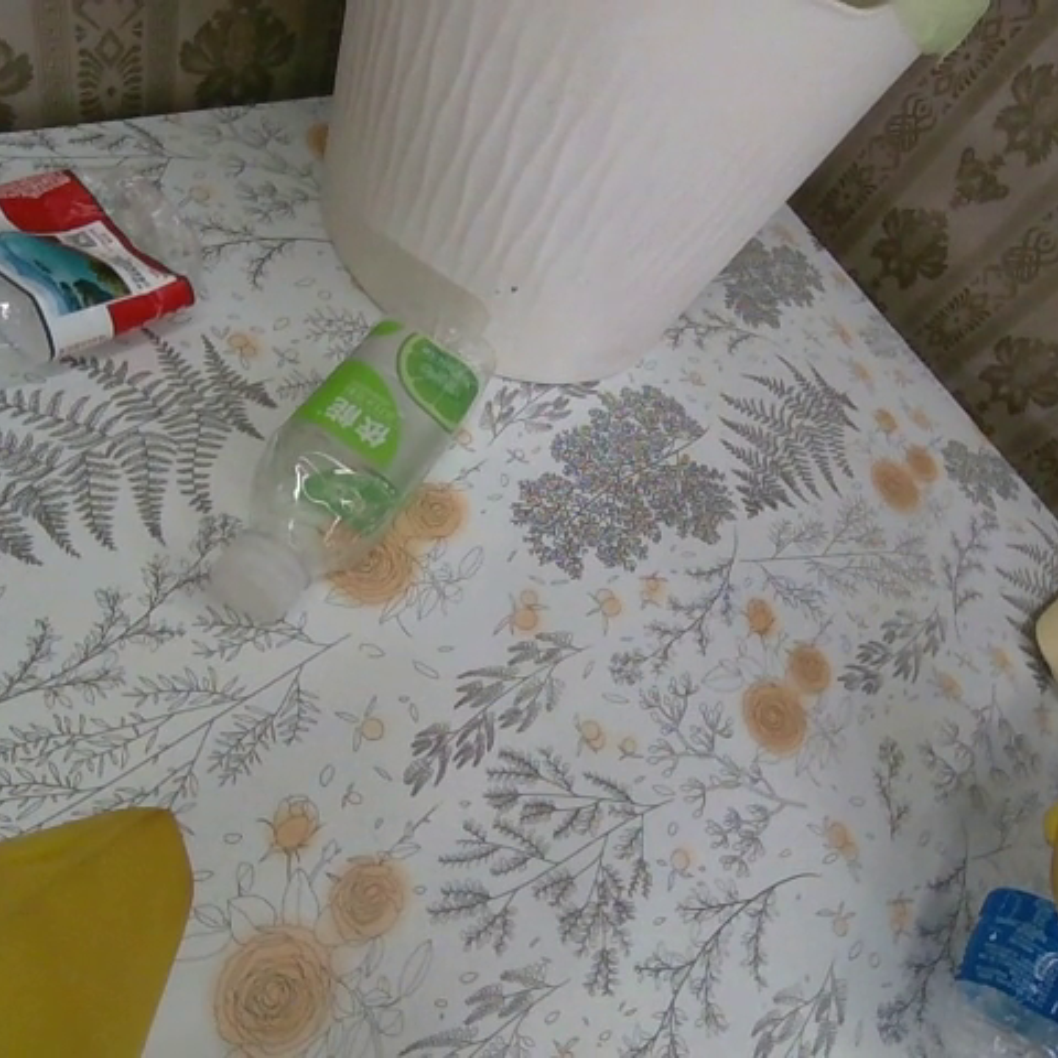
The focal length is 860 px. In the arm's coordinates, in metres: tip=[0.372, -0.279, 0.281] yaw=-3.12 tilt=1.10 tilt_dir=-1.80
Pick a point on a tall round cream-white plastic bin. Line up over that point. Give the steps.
Tall round cream-white plastic bin: pixel (571, 155)
Spot straight below the gripper: (284, 1018)
Error right in the picture: about 0.036 m
Error up in the picture: about 0.292 m
Picture right, in the arm's axes = (cos(yaw), sin(yaw)) = (cos(-3.12), sin(-3.12)) = (-1.000, -0.022)
Picture up, in the arm's axes = (-sin(yaw), cos(yaw)) = (0.022, -1.000)
Move = error right * picture right + error up * picture up = 0.036 * (-1.000, -0.022) + 0.292 * (0.022, -1.000) = (-0.030, -0.293) m
New position = tip + move = (0.372, -0.279) + (-0.030, -0.293) = (0.342, -0.572) m
Distance to move = sqrt((-0.030)^2 + (-0.293)^2) = 0.295 m
Already lined up (within 0.02 m)? 0.295 >= 0.02, so no
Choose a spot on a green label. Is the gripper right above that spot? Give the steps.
Green label: pixel (360, 430)
Spot straight below the gripper: (284, 1018)
Error right in the picture: about -0.016 m (as if seen from straight overhead; perspective puts the point's pixel right of the landing spot)
Error up in the picture: about 0.204 m
Picture right, in the arm's axes = (cos(yaw), sin(yaw)) = (cos(-3.12), sin(-3.12)) = (-1.000, -0.022)
Picture up, in the arm's axes = (-sin(yaw), cos(yaw)) = (0.022, -1.000)
Move = error right * picture right + error up * picture up = -0.016 * (-1.000, -0.022) + 0.204 * (0.022, -1.000) = (0.020, -0.204) m
New position = tip + move = (0.372, -0.279) + (0.020, -0.204) = (0.392, -0.483) m
Distance to move = sqrt(0.020^2 + (-0.204)^2) = 0.205 m
Lined up (within 0.02 m)? 0.205 >= 0.02, so no
